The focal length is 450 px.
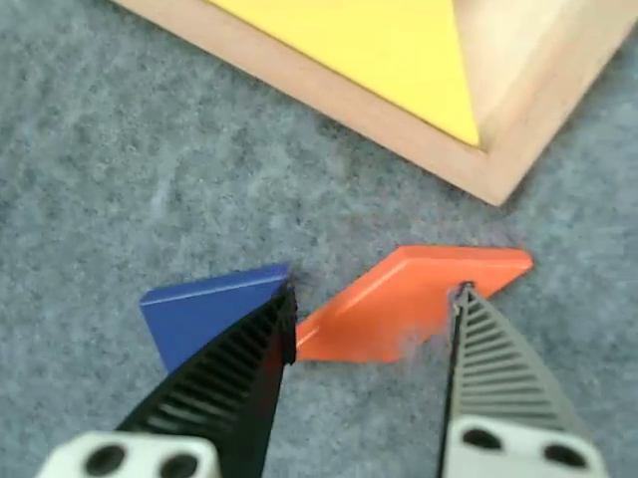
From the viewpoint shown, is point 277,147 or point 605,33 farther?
point 277,147

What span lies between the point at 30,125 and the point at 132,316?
0.06 meters

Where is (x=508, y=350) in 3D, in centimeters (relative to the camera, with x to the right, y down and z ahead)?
(4.0, 2.3, 9.4)

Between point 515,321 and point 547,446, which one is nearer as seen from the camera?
point 547,446

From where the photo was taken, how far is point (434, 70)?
102 millimetres

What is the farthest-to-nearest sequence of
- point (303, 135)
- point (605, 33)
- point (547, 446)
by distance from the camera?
point (303, 135) → point (605, 33) → point (547, 446)

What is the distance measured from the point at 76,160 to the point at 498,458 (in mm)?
123

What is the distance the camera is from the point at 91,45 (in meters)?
0.11

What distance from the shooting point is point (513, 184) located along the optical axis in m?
0.11

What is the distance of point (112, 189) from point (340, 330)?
76 millimetres

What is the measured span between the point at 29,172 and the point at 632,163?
0.16 metres

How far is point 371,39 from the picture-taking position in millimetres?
101

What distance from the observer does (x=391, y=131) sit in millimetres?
109

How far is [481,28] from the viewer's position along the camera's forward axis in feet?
0.34

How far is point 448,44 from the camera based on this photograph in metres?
0.10

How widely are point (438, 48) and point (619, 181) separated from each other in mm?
59

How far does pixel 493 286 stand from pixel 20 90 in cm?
13.7

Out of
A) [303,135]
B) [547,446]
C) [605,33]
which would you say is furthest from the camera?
[303,135]

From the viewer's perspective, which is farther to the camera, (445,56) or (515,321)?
(515,321)

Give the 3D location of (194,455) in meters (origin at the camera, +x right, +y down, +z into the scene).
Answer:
(-0.020, 0.034, 0.071)

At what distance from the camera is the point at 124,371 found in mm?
151

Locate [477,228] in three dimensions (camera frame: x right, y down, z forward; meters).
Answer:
(0.043, -0.003, 0.123)

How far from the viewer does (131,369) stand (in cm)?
15.0
